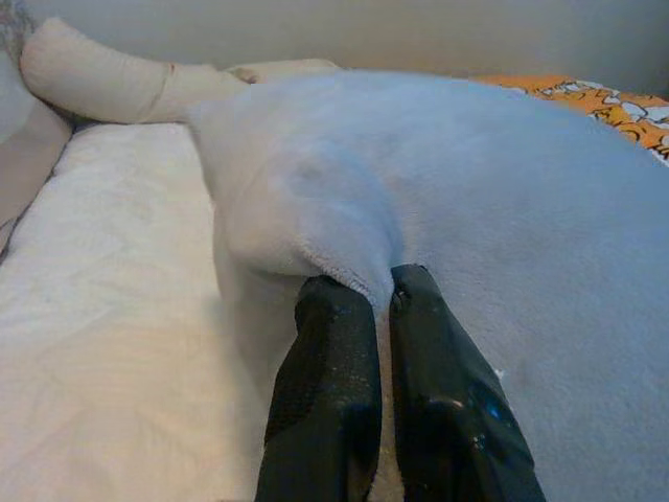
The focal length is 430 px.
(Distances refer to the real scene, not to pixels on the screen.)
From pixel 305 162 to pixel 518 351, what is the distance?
6.7 centimetres

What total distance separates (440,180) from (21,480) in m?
0.372

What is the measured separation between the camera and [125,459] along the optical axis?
0.334 metres

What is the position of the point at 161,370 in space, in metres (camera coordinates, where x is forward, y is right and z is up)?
(0.407, -0.163, -0.108)

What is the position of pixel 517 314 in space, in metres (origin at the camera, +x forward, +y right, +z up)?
(0.102, 0.043, -0.014)

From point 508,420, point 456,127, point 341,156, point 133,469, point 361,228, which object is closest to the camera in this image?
point 508,420

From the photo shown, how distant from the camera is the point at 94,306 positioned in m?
0.480

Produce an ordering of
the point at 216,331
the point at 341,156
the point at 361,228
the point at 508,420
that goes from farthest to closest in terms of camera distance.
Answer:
the point at 216,331
the point at 341,156
the point at 361,228
the point at 508,420

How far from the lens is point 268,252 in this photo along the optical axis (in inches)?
3.73

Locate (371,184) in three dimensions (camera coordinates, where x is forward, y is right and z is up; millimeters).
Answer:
(112, 9, 18)

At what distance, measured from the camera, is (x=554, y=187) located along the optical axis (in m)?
0.121

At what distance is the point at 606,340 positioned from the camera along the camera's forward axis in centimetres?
9.2

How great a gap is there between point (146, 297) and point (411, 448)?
0.486 metres

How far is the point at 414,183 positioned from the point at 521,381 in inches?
2.34

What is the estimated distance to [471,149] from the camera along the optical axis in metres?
0.142

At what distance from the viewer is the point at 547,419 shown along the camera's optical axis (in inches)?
3.30

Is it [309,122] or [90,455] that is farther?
[90,455]

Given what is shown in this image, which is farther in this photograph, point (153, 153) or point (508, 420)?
point (153, 153)

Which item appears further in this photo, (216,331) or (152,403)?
(216,331)

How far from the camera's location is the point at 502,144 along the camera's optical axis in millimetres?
145

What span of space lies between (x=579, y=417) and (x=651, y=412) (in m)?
0.013

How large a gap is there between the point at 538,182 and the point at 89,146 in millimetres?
969

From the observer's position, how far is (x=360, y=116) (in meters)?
0.159
